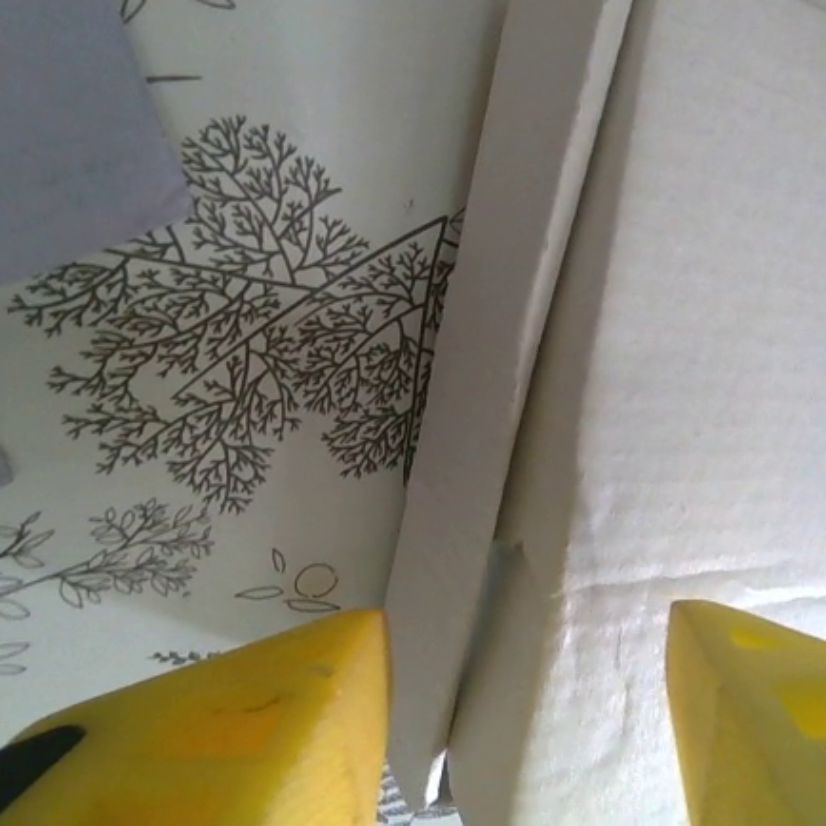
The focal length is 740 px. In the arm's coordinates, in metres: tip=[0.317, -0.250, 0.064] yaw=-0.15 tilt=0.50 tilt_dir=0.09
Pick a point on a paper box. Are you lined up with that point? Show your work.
Paper box: pixel (800, 387)
Going straight down, the gripper lands at: (477, 575)
Offset right in the picture ≈ 0.054 m
Offset up in the picture ≈ 0.021 m
Picture right, in the arm's axes = (cos(yaw), sin(yaw)) = (cos(-0.15), sin(-0.15)) = (0.989, -0.149)
Picture up, in the arm's axes = (-sin(yaw), cos(yaw)) = (0.149, 0.989)
Move = offset right * picture right + offset up * picture up = 0.054 * (0.989, -0.149) + 0.021 * (0.149, 0.989) = (0.057, 0.013) m
New position = tip + move = (0.317, -0.250) + (0.057, 0.013) = (0.374, -0.237) m
Length of the move = sqrt(0.057^2 + 0.013^2) = 0.058 m
Lined up (within 0.02 m)? 0.058 >= 0.02, so no
